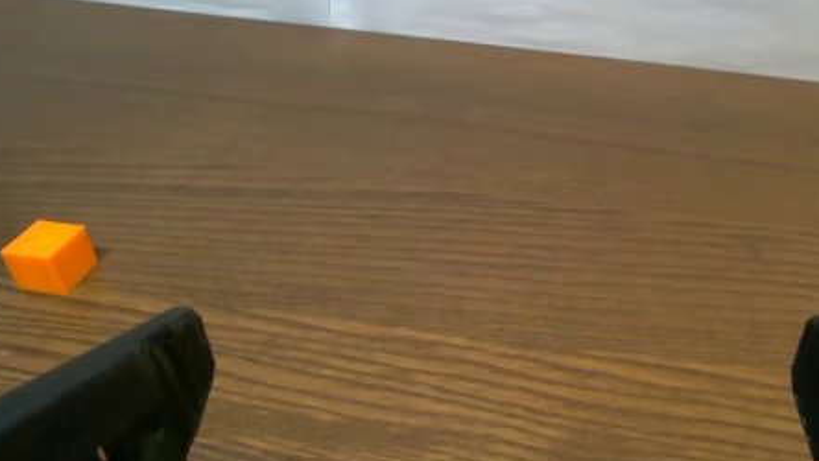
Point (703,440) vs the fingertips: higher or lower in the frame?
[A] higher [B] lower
[B] lower
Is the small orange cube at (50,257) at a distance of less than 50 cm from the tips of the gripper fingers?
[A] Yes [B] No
[A] Yes
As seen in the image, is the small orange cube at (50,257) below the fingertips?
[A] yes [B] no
[B] no
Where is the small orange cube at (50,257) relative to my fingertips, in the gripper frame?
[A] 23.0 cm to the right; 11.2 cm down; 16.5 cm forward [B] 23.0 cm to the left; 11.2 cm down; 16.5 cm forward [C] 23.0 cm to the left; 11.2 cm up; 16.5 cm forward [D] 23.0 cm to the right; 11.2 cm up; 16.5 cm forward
[B] 23.0 cm to the left; 11.2 cm down; 16.5 cm forward
